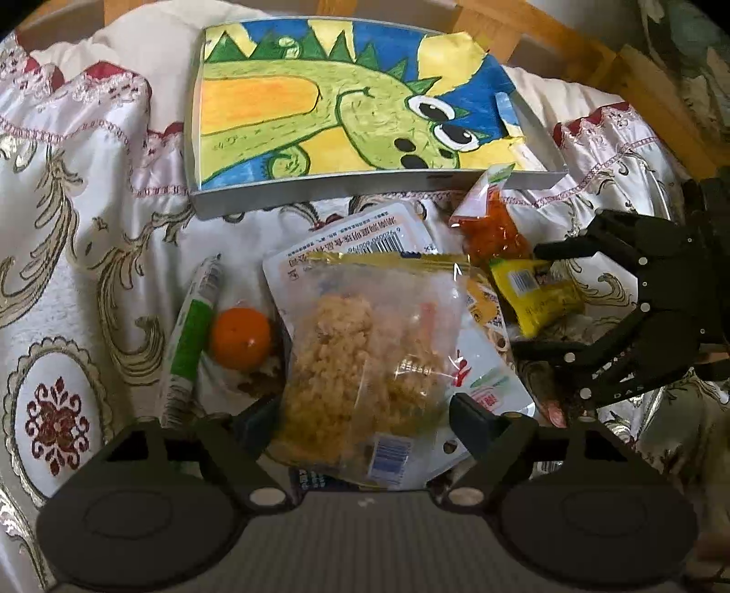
Question: Check whether the camera can see a green-and-white stick pack. Write 1 for yes and 0 for no.
Answer: 1

Question: Please report the distance between the lens and the white barcoded packet at 365,237. Use centimeters. No need to be exact. Leave out the unit. (Use "NOT_FOUND" if it's out of view.)
Answer: 20

Question: dinosaur-painted box visible? Write 1 for yes and 0 for no.
Answer: 1

